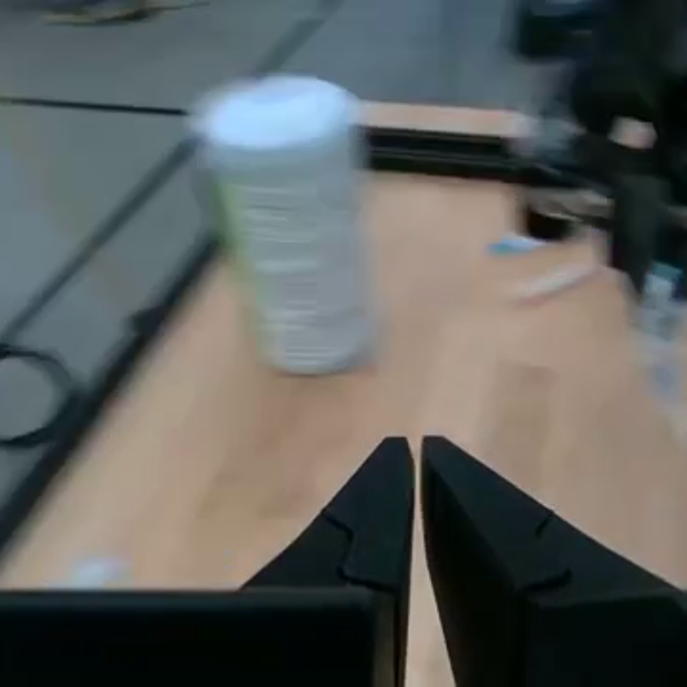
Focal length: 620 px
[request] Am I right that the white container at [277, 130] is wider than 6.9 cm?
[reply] yes
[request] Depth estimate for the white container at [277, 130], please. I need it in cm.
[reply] From the lens, the white container at [277, 130] is about 37.6 cm away.
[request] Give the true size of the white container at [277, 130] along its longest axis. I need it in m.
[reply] At full length, the white container at [277, 130] measures close to 0.225 m.
